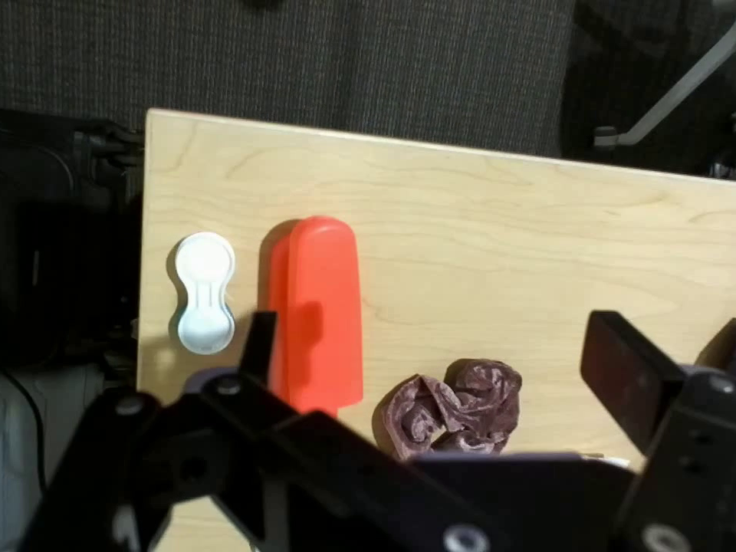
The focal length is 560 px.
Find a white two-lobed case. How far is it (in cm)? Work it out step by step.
Position in the image: (205, 296)
Edge pixels: (204, 232), (204, 354)
Size in pixels = 354 - 232 = 122 px
Physical size ~ 6.7 cm
Depth = focal length * physical size / size in pixels = 560 * 6.7 / 122 = 30.8 cm
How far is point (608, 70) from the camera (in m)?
1.17
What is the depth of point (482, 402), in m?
0.35
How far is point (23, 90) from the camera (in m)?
0.96
